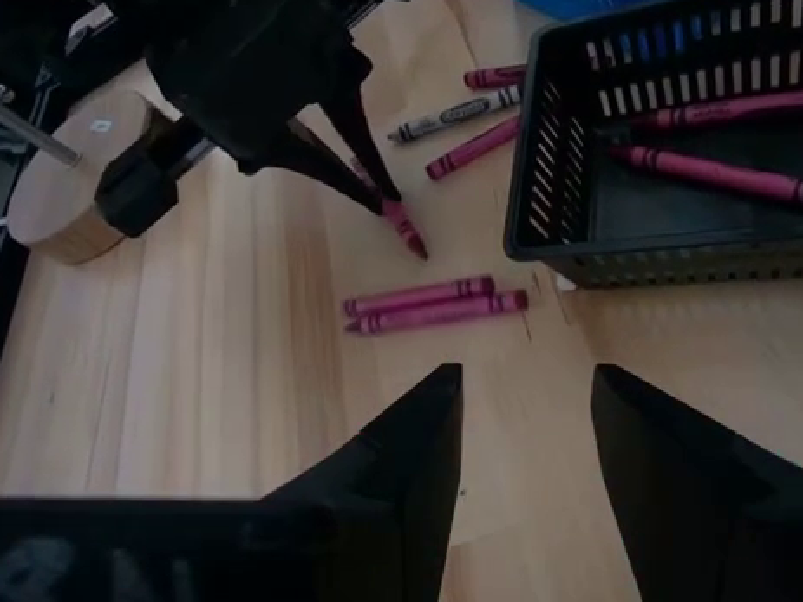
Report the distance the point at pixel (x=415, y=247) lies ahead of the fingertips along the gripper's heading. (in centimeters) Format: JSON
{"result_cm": 16.9}

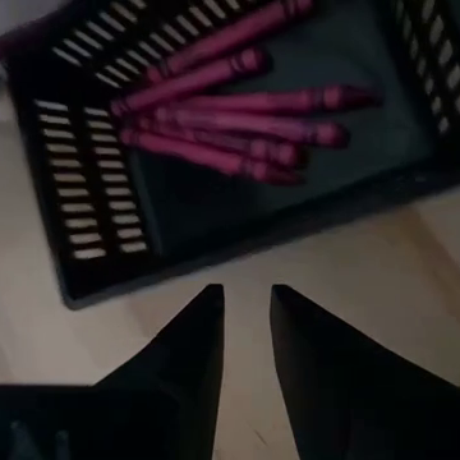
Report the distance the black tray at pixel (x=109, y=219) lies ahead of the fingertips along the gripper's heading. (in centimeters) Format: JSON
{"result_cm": 8.2}

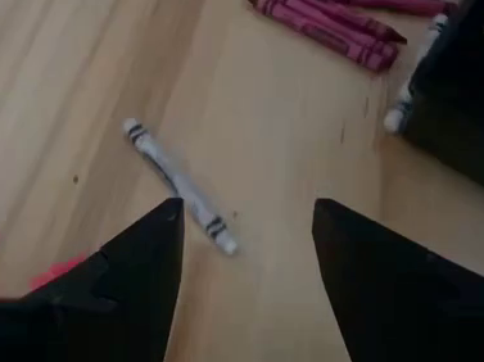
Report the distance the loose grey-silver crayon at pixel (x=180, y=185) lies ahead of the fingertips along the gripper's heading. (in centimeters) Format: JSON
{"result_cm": 8.4}

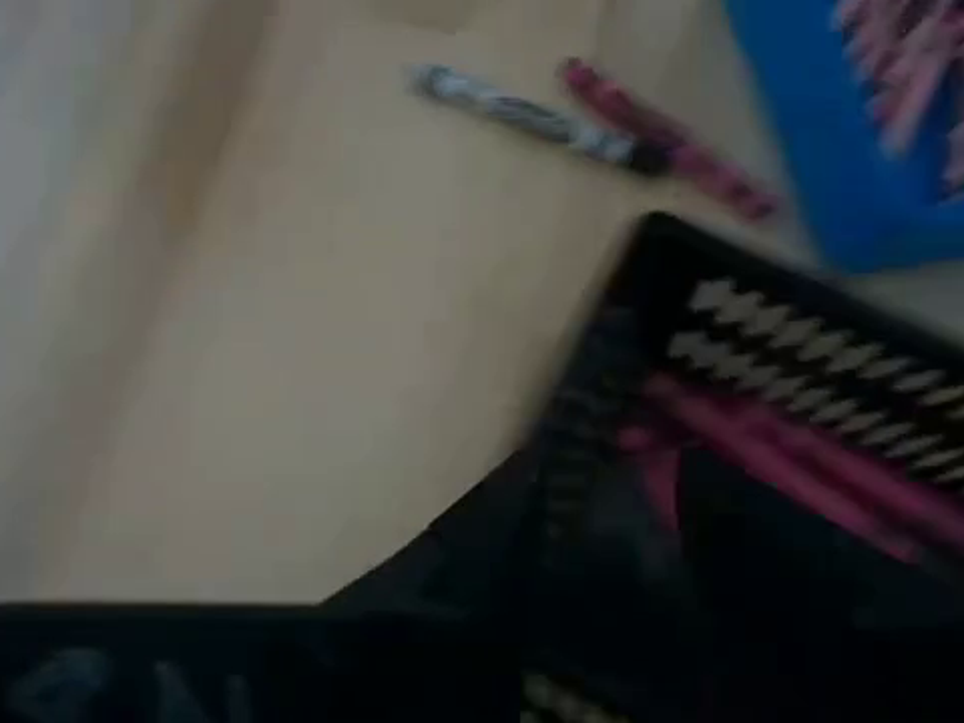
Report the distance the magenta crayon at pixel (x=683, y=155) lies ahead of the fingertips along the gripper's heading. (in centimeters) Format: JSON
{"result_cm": 12.3}

